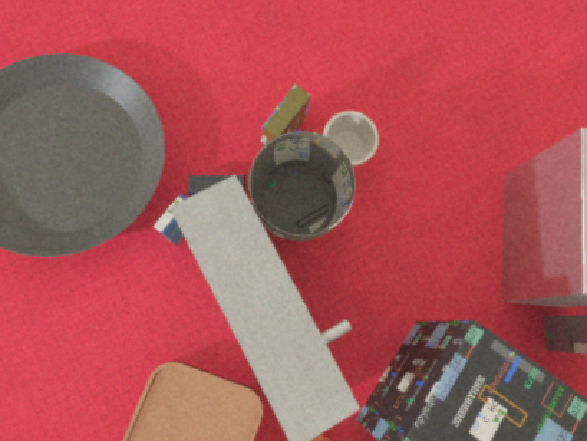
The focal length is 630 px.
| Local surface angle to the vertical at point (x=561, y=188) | 0° |
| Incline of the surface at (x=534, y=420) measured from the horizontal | 0° |
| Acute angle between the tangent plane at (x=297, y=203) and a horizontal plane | 0° |
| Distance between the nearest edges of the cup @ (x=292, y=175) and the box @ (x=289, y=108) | 7 millimeters |
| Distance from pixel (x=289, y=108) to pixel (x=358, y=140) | 95 millimeters |
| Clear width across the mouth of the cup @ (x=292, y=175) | 85 millimeters |
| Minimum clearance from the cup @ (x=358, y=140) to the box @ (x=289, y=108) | 23 millimeters |
